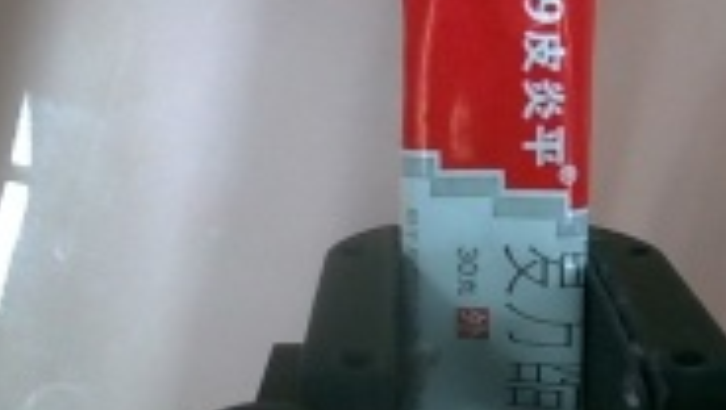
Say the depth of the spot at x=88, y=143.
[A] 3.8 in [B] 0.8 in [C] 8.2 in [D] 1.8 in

[C]

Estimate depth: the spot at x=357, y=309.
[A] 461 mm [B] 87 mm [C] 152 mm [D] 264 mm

[B]

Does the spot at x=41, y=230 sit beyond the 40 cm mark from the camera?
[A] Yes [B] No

[B]

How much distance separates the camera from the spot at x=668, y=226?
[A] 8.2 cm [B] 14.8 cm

[B]

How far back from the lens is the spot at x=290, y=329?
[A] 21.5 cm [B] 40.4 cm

[A]

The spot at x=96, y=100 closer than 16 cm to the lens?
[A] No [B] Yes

[A]

